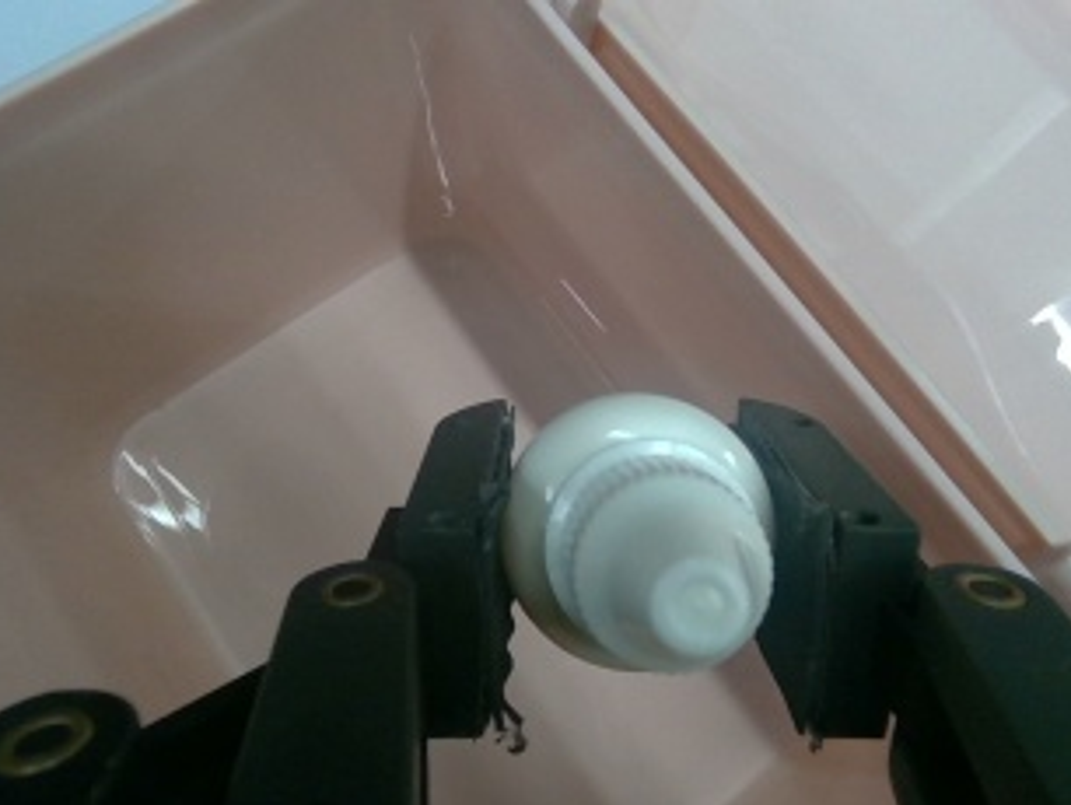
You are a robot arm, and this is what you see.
Would the small white bottle located at (638, 502) go between two walls 10 millimeters apart?
no
I'd like the distance from the camera to the small white bottle located at (638, 502). Answer in mm.
77
